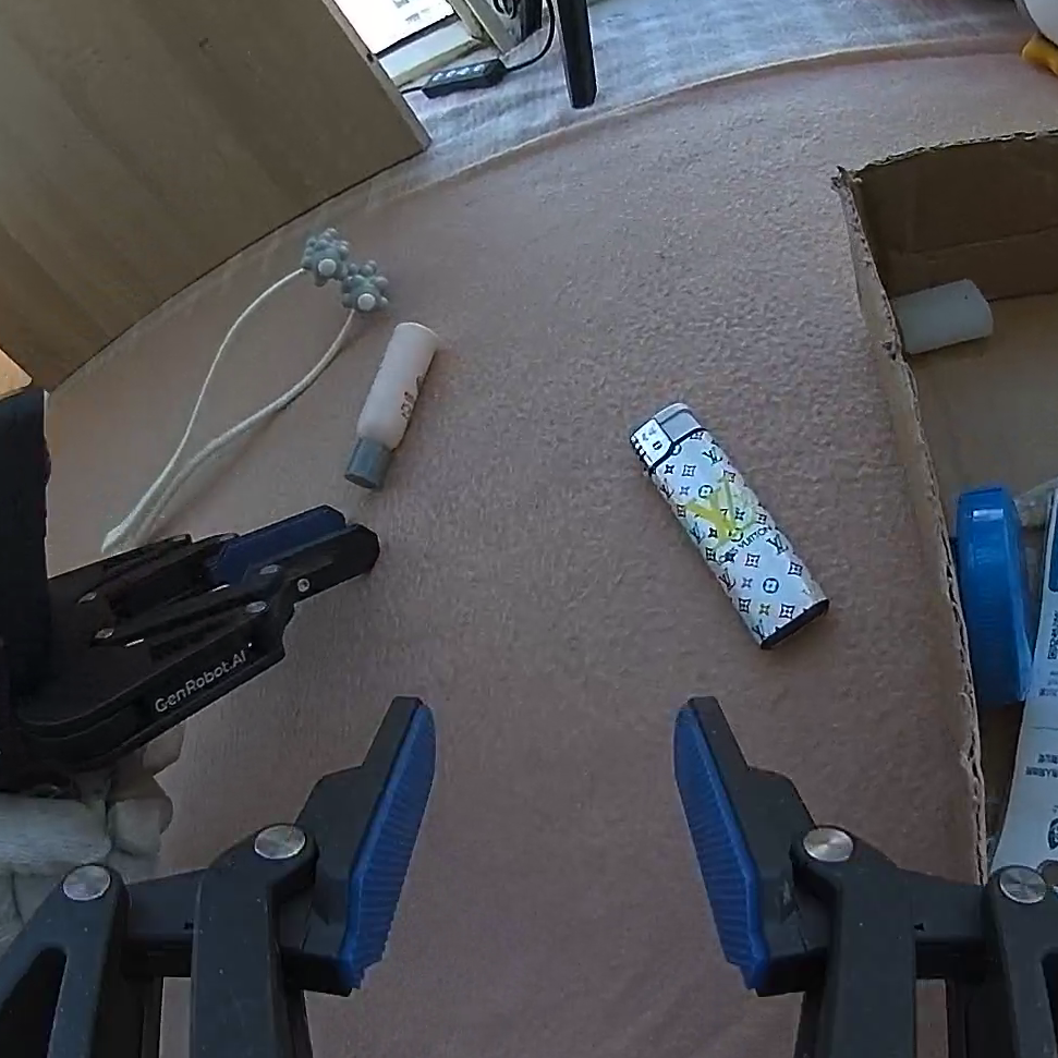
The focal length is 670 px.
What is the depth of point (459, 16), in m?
0.401
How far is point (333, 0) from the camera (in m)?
0.291
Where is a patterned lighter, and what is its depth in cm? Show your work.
Location: (756, 564)
Edge pixels: (694, 543), (758, 501)
Apparent size = √((758 − 694)² + (543 − 501)²) = 77 px
Real size ≈ 2.2 cm
Distance from the camera = focal length × real size / apparent size = 670 × 2.2 / 77 = 19.1 cm
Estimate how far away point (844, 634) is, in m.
0.171
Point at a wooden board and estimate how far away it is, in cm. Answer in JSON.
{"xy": [102, 77], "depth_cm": 30.5}
